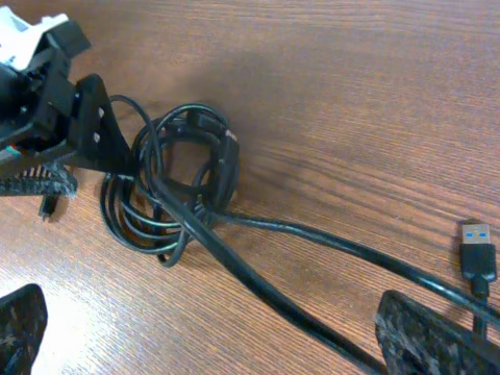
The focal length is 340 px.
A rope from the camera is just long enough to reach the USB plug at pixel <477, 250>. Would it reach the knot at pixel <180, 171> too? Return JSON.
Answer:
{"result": "no"}
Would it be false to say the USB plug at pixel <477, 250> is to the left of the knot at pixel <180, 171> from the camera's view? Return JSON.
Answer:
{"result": "yes"}
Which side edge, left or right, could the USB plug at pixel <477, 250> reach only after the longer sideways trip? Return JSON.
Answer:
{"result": "left"}
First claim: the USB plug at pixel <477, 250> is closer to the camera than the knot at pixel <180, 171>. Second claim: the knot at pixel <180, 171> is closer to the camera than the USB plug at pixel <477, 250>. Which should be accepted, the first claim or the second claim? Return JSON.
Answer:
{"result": "the first claim"}
